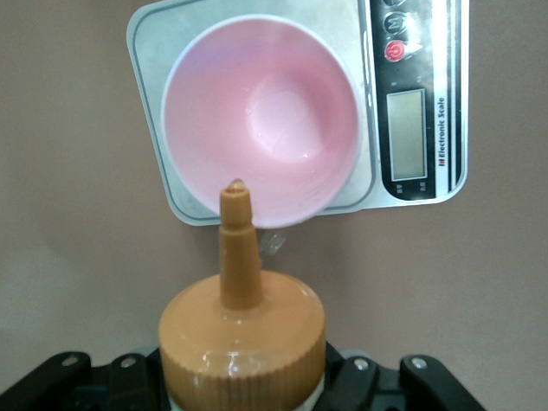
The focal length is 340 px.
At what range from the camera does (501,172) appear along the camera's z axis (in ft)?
0.715

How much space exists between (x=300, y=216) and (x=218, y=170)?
0.048 meters

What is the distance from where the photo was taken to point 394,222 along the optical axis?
0.244 m

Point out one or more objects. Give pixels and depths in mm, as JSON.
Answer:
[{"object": "sauce", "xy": [241, 335], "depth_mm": 99}, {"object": "pink cup", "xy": [258, 120], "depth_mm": 204}, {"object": "small kitchen scale", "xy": [422, 127], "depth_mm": 202}]

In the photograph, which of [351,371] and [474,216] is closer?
[351,371]

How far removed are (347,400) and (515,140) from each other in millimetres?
205

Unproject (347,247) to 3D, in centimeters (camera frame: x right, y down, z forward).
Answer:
(5.7, 3.3, 25.9)

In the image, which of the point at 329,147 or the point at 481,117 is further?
the point at 481,117

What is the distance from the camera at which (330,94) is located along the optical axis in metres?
0.184

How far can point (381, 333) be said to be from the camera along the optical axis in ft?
0.903

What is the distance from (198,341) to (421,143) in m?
0.174

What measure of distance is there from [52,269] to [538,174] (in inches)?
16.56

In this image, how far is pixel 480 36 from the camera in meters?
0.198

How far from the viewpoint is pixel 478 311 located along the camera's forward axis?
25.1cm

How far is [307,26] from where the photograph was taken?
0.185 meters

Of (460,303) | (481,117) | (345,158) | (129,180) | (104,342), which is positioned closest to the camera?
(345,158)

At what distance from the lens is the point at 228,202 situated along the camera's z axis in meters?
0.096

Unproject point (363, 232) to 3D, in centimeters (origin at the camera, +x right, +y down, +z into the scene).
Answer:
(6.7, 2.0, 25.2)
